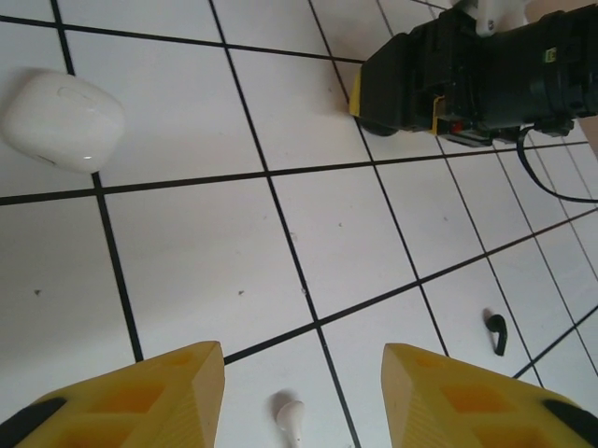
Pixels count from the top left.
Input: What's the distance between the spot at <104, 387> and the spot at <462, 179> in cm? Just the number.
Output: 35.6
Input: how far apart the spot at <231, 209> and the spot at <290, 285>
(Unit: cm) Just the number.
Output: 5.7
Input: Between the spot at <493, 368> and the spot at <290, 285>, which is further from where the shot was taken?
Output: spot at <493, 368>
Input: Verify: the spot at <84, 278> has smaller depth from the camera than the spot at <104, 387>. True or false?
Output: False.
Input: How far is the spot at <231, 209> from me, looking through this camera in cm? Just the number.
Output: 22.0
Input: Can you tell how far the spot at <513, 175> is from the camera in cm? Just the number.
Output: 41.3
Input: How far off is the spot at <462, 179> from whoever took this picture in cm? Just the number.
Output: 35.6
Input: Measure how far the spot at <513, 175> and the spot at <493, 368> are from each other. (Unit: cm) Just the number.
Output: 22.6
